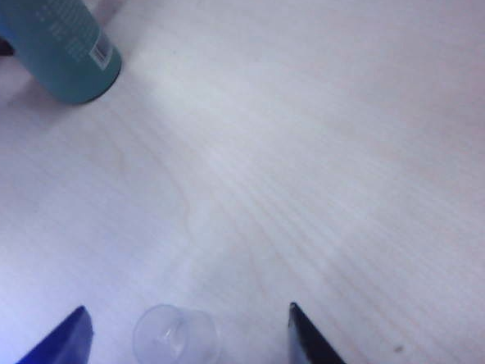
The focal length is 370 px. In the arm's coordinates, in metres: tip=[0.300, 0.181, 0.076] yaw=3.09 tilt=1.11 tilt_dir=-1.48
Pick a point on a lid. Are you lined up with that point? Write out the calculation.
Lid: pixel (174, 334)
Going straight down, the gripper lands at: (240, 335)
Error right in the picture ≈ -0.026 m
Error up in the picture ≈ 0.001 m
Picture right, in the arm's axes = (cos(yaw), sin(yaw)) = (cos(3.09), sin(3.09)) = (-0.999, 0.052)
Picture up, in the arm's axes = (-sin(yaw), cos(yaw)) = (-0.052, -0.999)
Move = error right × picture right + error up × picture up = -0.026 × (-0.999, 0.052) + 0.001 × (-0.052, -0.999) = (0.026, -0.002) m
New position = tip + move = (0.300, 0.181) + (0.026, -0.002) = (0.326, 0.179) m
Length of the move = √(0.026² + (-0.002)²) = 0.026 m
Lined up (within 0.02 m)? 0.026 ≥ 0.02, so no
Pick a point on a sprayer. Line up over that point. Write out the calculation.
Sprayer: pixel (60, 40)
Going straight down, the gripper lands at: (240, 335)
Error right in the picture ≈ -0.075 m
Error up in the picture ≈ 0.122 m
Picture right, in the arm's axes = (cos(yaw), sin(yaw)) = (cos(3.09), sin(3.09)) = (-0.999, 0.052)
Picture up, in the arm's axes = (-sin(yaw), cos(yaw)) = (-0.052, -0.999)
Move = error right × picture right + error up × picture up = -0.075 × (-0.999, 0.052) + 0.122 × (-0.052, -0.999) = (0.069, -0.126) m
New position = tip + move = (0.300, 0.181) + (0.069, -0.126) = (0.369, 0.055) m
Length of the move = √(0.069² + (-0.126)²) = 0.144 m
Lined up before the move (within 0.02 m)? 0.144 ≥ 0.02, so no
